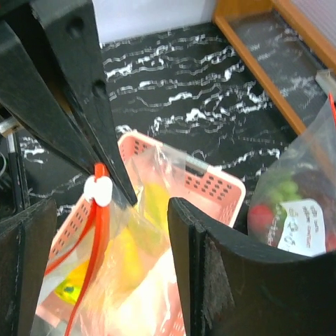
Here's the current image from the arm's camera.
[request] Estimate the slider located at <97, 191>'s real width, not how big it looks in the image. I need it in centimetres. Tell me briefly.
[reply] It's about 1.5 centimetres across.
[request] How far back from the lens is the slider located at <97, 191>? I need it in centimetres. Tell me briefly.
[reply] 14.6 centimetres, roughly.
